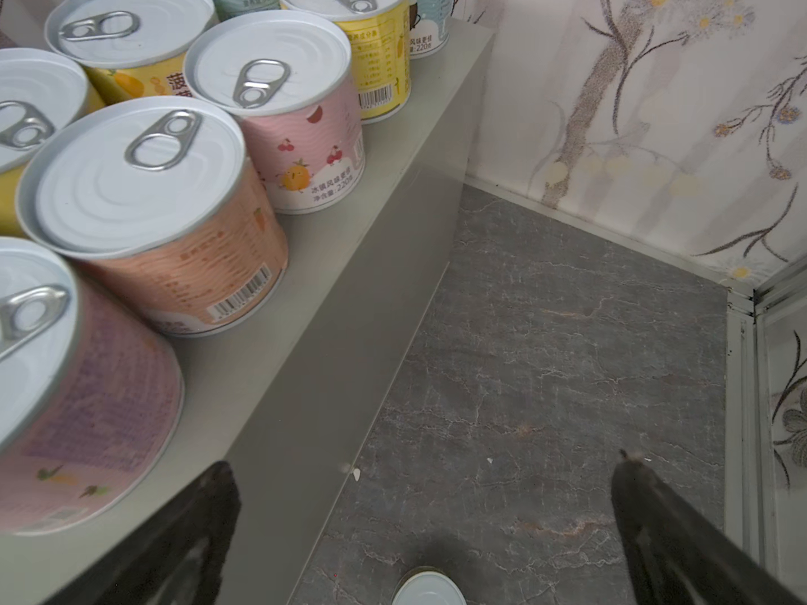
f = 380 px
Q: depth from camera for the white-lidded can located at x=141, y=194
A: 14 cm.
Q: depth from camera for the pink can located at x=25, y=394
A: 10 cm.
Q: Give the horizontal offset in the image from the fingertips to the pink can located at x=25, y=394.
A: Around 10 cm to the left.
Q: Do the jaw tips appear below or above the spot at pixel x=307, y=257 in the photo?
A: The jaw tips appear below the spot at pixel x=307, y=257 in the photo.
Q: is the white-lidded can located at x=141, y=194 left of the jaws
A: Yes
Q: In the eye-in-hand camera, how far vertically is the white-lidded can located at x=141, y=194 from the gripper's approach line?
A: Approximately 5 cm up.
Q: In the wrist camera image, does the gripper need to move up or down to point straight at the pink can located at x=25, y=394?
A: Go up.
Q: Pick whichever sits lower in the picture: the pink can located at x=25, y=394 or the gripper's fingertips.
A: The gripper's fingertips are lower in the picture.
